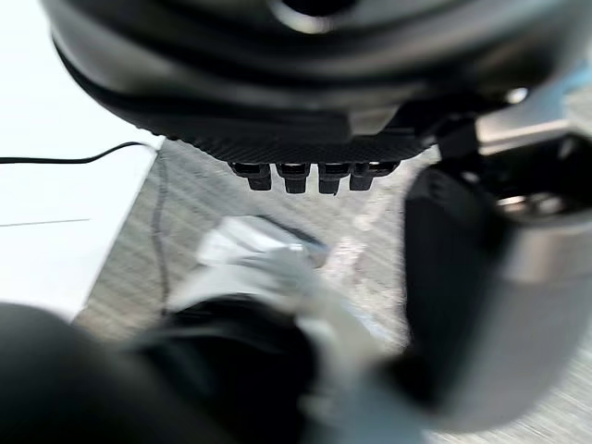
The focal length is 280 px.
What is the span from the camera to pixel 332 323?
132 mm

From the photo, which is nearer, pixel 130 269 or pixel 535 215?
pixel 535 215

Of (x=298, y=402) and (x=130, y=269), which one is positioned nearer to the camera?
(x=298, y=402)

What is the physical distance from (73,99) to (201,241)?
0.356 meters

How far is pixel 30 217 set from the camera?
0.446 meters

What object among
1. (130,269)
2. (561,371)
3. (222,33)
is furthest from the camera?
(130,269)

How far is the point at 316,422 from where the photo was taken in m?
0.085

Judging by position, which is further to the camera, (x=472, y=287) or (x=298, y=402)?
(x=298, y=402)

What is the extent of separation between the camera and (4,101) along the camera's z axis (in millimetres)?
319

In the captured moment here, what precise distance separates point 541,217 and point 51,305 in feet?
2.696

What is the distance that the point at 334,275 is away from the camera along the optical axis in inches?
26.62

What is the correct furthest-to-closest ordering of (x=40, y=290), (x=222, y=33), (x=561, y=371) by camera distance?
(x=40, y=290) → (x=561, y=371) → (x=222, y=33)

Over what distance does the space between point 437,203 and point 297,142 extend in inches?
1.28

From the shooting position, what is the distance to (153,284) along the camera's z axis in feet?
2.269

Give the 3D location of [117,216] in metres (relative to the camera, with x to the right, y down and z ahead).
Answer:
(-0.448, -0.040, 0.649)

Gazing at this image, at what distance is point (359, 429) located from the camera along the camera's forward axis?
0.251 ft

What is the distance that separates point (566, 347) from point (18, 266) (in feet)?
2.281

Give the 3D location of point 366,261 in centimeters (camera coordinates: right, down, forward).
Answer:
(13.8, 6.5, 66.9)

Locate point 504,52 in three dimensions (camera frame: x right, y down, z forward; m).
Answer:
(0.030, -0.028, 0.042)

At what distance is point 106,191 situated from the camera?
0.579 m

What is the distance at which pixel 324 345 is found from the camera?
108mm

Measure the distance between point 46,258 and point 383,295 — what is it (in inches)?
27.69

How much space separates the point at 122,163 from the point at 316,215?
1.382ft
